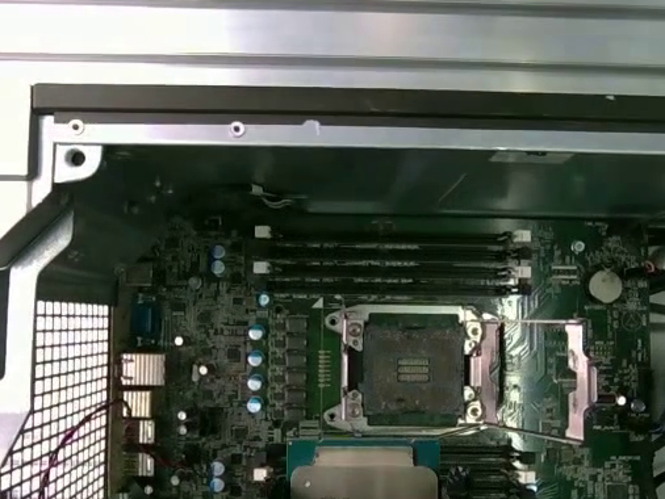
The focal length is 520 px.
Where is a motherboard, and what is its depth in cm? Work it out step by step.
Location: (481, 340)
Endpoints: (130, 377), (649, 389)
Size in the image = √((649 − 130)² + (389 − 377)²) = 519 px
Actual size ≈ 29.8 cm
Depth = focal length × actual size / size in the image = 520 × 29.8 / 519 = 29.9 cm
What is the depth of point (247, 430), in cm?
30.3
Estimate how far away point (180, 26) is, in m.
0.33
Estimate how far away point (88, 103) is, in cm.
15.9
